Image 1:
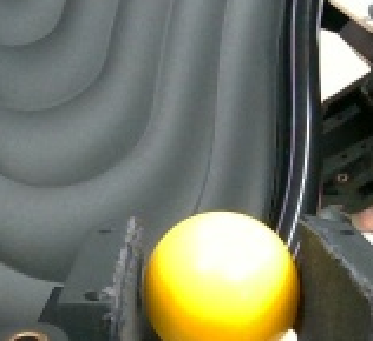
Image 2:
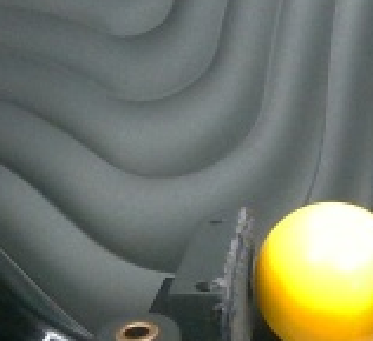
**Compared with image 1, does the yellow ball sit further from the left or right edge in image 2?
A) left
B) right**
A

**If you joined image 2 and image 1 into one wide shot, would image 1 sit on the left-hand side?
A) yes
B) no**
B

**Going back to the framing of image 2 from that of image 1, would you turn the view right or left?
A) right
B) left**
B

